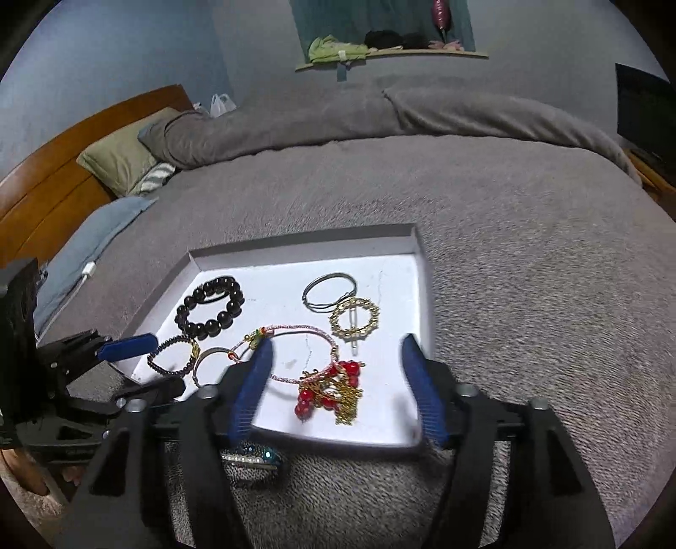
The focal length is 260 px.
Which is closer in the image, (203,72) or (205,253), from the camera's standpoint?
(205,253)

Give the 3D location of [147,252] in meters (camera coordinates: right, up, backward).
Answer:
(-0.388, 0.051, -0.438)

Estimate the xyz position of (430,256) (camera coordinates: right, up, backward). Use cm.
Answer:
(9.4, 1.9, -24.3)

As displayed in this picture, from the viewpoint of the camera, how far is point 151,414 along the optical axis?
2.39 inches

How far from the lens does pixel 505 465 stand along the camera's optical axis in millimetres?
93

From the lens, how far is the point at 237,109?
115.3 centimetres

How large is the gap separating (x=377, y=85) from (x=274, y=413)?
1226 millimetres

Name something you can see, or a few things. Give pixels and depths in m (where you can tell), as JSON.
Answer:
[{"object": "grey blanket", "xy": [508, 261], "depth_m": 0.212}, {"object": "wooden headboard", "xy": [51, 185]}, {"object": "red beads", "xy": [330, 389], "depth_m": 0.160}, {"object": "tray", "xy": [423, 270]}, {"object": "blue jewelled clip", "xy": [252, 460], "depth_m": 0.131}]

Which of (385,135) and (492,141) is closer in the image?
(492,141)

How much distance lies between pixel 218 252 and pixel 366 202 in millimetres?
210

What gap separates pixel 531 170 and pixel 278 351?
0.500 m

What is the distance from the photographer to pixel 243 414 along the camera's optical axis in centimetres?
7.2

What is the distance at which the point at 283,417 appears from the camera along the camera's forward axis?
157mm

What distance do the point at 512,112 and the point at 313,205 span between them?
597mm

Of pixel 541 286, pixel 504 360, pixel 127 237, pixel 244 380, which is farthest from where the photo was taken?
pixel 127 237

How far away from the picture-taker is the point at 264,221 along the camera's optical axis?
387mm

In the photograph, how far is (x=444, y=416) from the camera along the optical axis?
6.6 cm

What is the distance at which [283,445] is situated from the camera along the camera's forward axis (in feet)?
0.455
